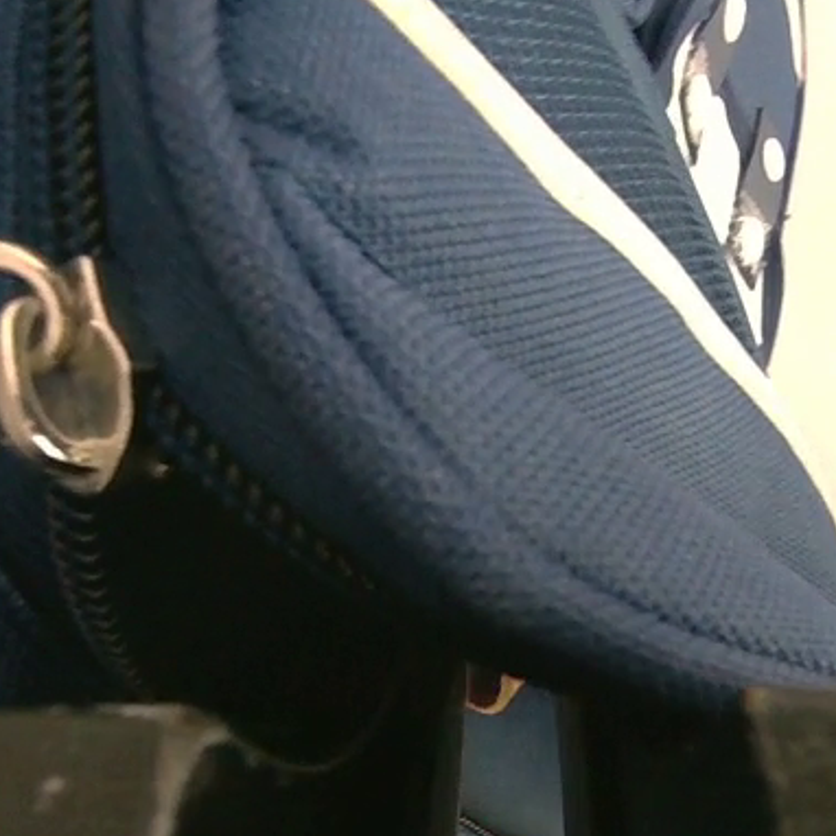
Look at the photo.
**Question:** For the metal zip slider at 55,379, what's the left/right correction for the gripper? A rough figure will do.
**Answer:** I'd say 3 centimeters to the left.

